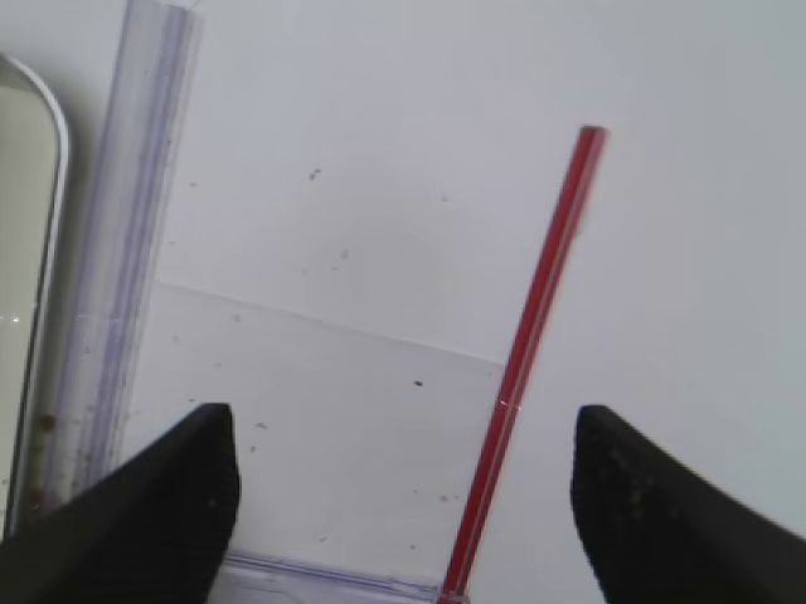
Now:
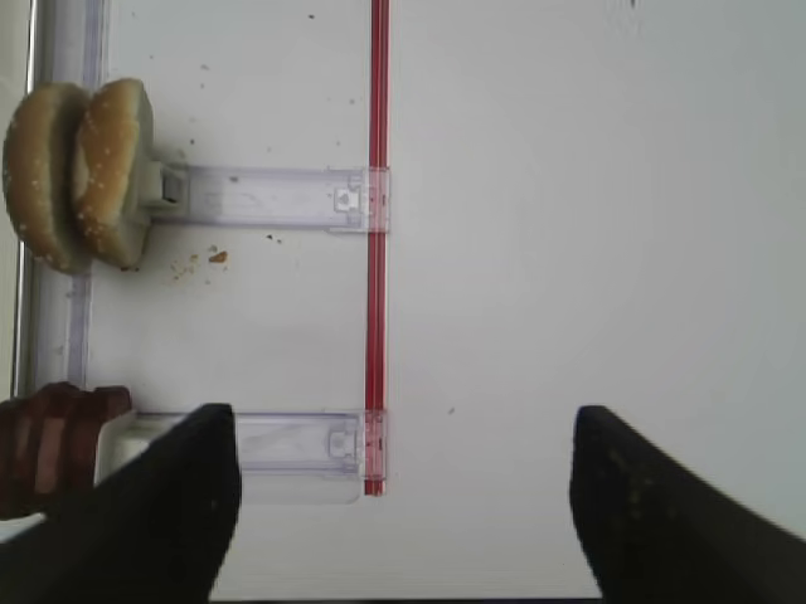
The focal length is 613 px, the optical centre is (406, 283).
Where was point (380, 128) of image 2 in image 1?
[474, 537]
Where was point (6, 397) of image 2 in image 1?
out of view
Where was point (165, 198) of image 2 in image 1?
out of view
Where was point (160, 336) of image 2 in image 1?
out of view
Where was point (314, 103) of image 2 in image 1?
[396, 494]
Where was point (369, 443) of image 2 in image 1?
out of view
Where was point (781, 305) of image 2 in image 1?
out of view
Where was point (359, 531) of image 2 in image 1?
out of view
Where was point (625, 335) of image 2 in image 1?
out of view
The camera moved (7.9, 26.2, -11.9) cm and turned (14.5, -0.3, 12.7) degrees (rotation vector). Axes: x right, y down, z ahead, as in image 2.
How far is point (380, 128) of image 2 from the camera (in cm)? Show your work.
Same point in image 1: (474, 537)
Lens distortion: small
Corrected for the turn = (474, 537) rotated by (-14.5, 0.3, -12.7) degrees = (569, 717)
Parallax in y = 717 − 128 = 589 px
Pixels from centre = 717 − 283 = 434 px
Depth = (focal length × move down − pixels from centre × move ahead) / parallax = (613 × 26.2 − 434 × (-11.9)) / 589 = (16060.6 − (-5164.6)) / 589 = 21225.2 / 589 = 36.0 cm
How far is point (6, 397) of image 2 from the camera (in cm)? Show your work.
Same point in image 1: out of view, so can't triangulate
Depth by eye ≈ 33.7 cm
